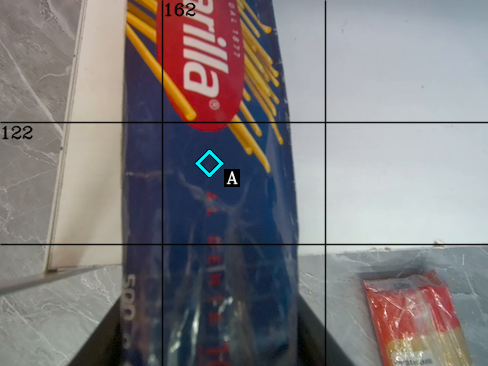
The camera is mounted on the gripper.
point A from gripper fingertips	49 millimeters.
